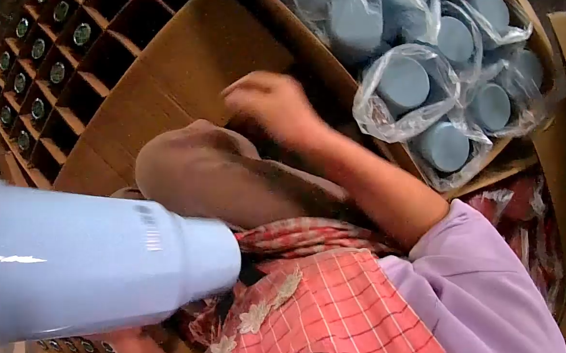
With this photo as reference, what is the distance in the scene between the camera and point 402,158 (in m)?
0.522

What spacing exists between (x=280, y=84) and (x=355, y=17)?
22.3 centimetres

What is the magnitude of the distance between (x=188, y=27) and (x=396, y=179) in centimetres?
44.1

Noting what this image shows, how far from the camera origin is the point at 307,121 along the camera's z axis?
319mm

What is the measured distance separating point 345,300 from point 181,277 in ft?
0.468

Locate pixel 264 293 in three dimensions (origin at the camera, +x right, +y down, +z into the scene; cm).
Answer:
(-1.8, 12.2, 29.4)

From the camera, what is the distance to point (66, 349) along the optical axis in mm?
718

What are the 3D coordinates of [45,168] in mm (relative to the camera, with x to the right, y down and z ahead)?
(-591, -35, 576)

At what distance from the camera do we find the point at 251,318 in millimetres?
268

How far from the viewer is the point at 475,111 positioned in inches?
18.36

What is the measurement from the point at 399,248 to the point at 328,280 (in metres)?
0.158

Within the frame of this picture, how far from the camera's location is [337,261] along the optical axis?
0.867 feet

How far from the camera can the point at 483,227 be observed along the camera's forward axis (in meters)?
0.266

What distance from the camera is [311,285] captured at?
0.807 feet

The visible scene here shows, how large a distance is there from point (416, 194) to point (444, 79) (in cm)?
28.5

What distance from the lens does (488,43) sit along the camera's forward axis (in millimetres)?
413

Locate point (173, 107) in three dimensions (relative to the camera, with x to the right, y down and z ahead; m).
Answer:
(-0.207, -0.136, 0.535)
